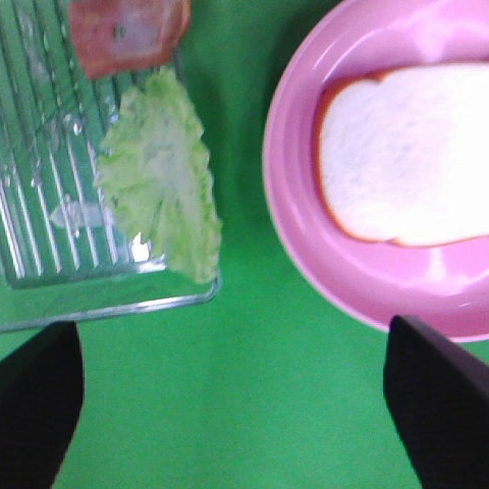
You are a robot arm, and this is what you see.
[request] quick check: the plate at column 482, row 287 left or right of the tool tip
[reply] Going by the photo, right.
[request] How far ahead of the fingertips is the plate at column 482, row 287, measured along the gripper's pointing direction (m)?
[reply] The plate at column 482, row 287: 0.165m.
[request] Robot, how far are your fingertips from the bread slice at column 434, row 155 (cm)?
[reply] I'd put it at 19.5cm.
